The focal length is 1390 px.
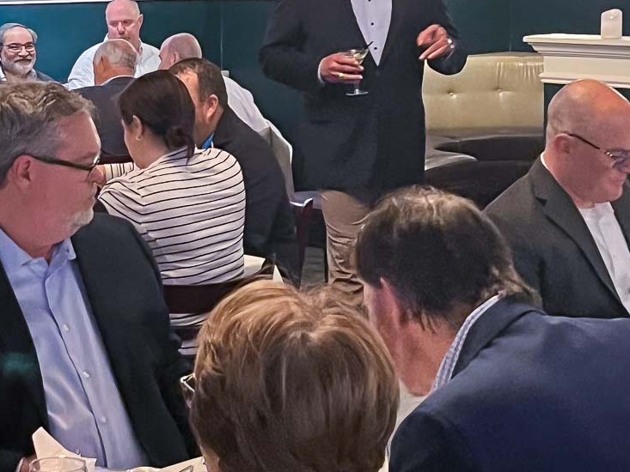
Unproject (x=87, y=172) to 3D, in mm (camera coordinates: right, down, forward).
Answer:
(-436, -123, 2655)

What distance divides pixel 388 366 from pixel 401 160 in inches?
151

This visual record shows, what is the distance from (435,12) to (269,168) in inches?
46.4

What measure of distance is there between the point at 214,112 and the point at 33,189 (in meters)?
2.15

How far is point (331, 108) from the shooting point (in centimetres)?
532

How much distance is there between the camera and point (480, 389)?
1812 mm

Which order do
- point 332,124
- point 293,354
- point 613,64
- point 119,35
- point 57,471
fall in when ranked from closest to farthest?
point 293,354 < point 57,471 < point 332,124 < point 613,64 < point 119,35

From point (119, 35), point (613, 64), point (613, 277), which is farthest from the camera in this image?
point (119, 35)

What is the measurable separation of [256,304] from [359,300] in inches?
28.7

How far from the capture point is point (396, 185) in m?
5.35

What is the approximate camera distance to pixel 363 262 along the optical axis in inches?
84.3

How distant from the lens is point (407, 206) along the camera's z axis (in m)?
2.14

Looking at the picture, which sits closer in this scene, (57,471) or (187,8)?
(57,471)

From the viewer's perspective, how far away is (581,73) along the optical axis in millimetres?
6461

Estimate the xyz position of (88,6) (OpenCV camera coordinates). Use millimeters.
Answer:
(-1327, -1344, 8077)

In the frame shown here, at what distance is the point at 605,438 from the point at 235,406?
58cm

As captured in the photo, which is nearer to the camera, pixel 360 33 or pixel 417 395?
pixel 417 395

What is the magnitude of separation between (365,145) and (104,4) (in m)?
3.33

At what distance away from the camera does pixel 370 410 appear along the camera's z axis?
61.0 inches

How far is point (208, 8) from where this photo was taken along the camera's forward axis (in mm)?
8705

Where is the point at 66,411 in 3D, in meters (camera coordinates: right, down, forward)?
(-0.45, 0.32, 2.55)

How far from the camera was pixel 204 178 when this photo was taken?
3785mm

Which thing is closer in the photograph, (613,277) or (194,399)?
(194,399)
